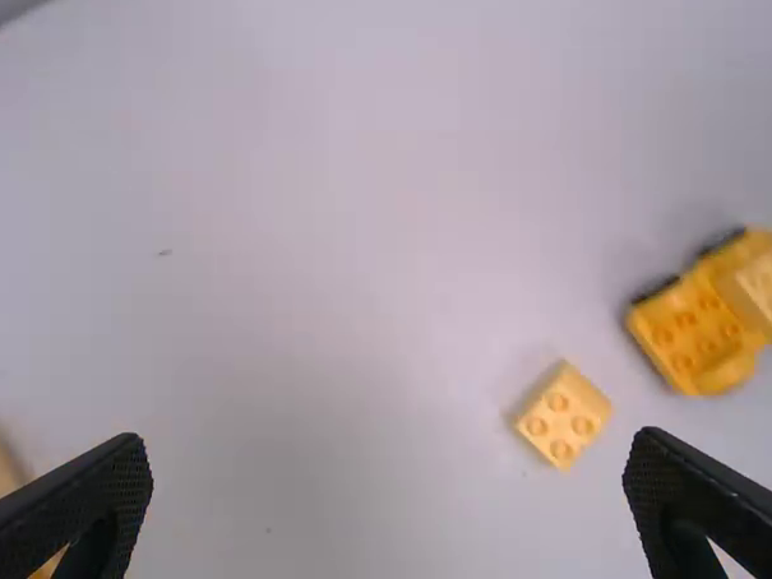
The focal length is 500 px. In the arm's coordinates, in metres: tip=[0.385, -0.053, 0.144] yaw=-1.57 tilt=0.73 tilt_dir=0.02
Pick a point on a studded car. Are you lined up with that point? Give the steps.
Studded car: at (697, 329)
Going straight down, the gripper lands at: (395, 431)
Gap right in the image: about 0.156 m
Gap up in the image: about 0.050 m
Image right, in the arm's axes = (cos(yaw), sin(yaw)) = (cos(-1.57), sin(-1.57)) = (0.001, -1.000)
Image up, in the arm's axes = (-sin(yaw), cos(yaw)) = (1.000, 0.001)
Move = gap right * image right + gap up * image up = 0.156 * (0.001, -1.000) + 0.050 * (1.000, 0.001) = (0.050, -0.156) m
Goal = tip + move = (0.385, -0.053) + (0.050, -0.156) = (0.435, -0.209) m
Distance to move = sqrt(0.050^2 + (-0.156)^2) = 0.164 m
Lined up (within 0.02 m)? 0.164 >= 0.02, so no
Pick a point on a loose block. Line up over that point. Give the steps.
Loose block: at (560, 417)
Going straight down, the gripper lands at: (395, 431)
Gap right in the image: about 0.083 m
Gap up in the image: about 0.007 m
Image right, in the arm's axes = (cos(yaw), sin(yaw)) = (cos(-1.57), sin(-1.57)) = (0.001, -1.000)
Image up, in the arm's axes = (-sin(yaw), cos(yaw)) = (1.000, 0.001)
Move = gap right * image right + gap up * image up = 0.083 * (0.001, -1.000) + 0.007 * (1.000, 0.001) = (0.007, -0.083) m
Goal = tip + move = (0.385, -0.053) + (0.007, -0.083) = (0.392, -0.136) m
Distance to move = sqrt(0.007^2 + (-0.083)^2) = 0.083 m
Lined up before the move (within 0.02 m)? 0.083 >= 0.02, so no
